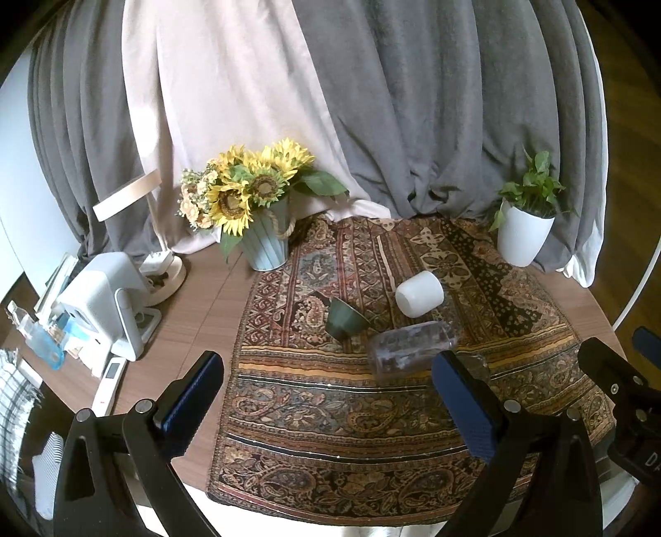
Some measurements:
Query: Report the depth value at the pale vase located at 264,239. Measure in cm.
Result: 50.5 cm
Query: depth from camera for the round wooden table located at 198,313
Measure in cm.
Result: 48.6 cm
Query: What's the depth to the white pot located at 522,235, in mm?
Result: 433 mm
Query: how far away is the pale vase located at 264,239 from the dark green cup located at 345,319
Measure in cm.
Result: 24.7 cm
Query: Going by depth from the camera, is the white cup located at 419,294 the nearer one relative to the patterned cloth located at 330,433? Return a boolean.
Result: false
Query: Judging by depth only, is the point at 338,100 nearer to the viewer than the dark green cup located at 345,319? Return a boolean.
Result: false
